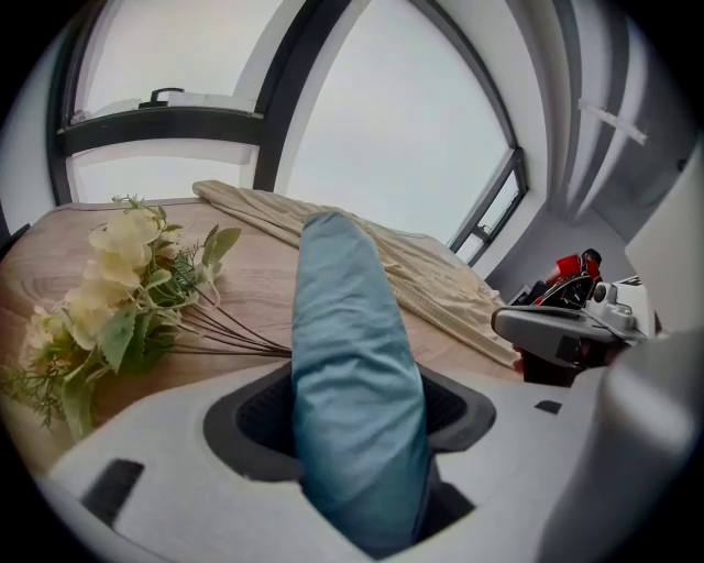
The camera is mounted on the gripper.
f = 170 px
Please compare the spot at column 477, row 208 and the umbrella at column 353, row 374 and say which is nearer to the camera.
The umbrella at column 353, row 374, by the look of it.
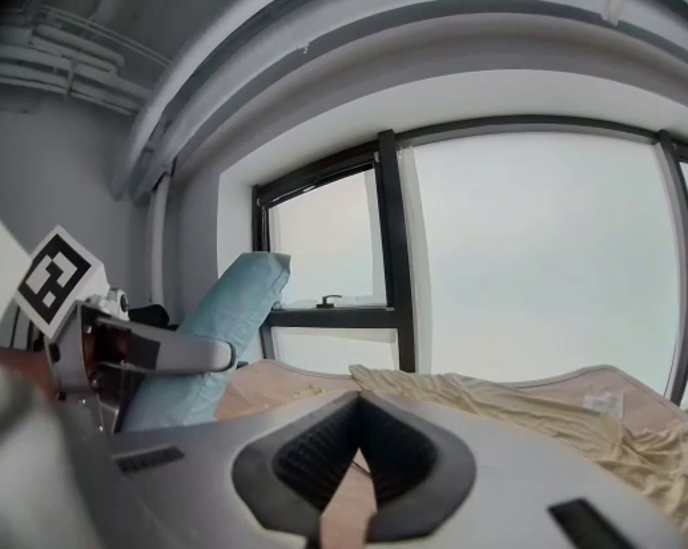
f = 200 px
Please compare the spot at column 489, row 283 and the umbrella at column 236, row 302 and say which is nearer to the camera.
The umbrella at column 236, row 302, by the look of it.
